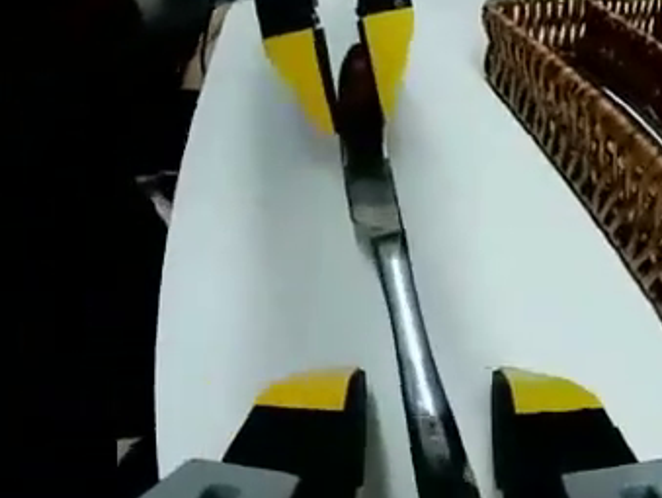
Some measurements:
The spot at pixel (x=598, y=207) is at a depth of 15.2 cm.
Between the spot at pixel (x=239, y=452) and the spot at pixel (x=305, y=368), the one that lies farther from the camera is the spot at pixel (x=305, y=368).
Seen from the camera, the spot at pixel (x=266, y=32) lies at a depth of 14.5 cm.
